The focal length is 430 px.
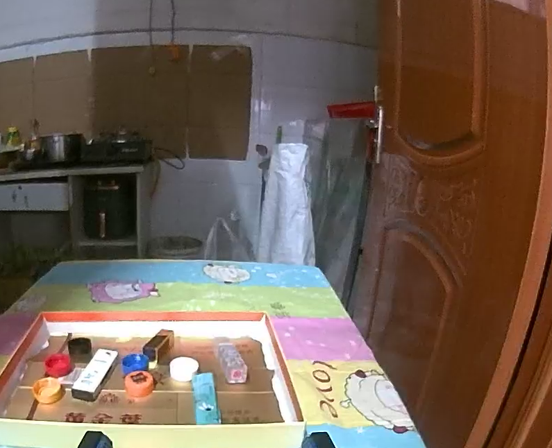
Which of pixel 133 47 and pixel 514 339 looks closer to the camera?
pixel 514 339

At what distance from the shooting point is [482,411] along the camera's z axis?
637mm

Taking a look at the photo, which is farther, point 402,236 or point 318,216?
point 318,216

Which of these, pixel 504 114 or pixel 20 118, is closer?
pixel 504 114

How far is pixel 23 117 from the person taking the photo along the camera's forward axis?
84.63 inches

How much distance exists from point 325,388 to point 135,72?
222.7 cm

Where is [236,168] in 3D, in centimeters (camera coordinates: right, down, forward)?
(-21.7, -31.7, 243.1)

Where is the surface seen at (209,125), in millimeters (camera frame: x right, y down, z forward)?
(-355, -566, 2360)

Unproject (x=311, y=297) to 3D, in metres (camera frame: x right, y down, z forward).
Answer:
(0.060, 0.122, 0.717)

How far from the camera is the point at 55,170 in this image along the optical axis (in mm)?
1752

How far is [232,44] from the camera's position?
2293 millimetres

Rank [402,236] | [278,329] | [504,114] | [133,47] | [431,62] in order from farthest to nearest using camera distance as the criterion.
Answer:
[133,47], [402,236], [431,62], [504,114], [278,329]

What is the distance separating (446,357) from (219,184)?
5.985 feet

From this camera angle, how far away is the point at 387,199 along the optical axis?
4.053ft

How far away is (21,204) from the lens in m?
1.758

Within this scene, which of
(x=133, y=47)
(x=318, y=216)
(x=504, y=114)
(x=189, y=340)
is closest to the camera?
(x=189, y=340)

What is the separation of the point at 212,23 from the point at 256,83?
0.433 m

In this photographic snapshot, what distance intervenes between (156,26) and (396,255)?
1.879m

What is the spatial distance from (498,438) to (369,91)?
2197 mm

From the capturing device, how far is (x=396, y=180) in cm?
117.5

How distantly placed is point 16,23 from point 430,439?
2.794 meters

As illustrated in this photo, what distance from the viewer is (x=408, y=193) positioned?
1.081 m

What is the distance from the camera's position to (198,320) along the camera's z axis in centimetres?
53.2
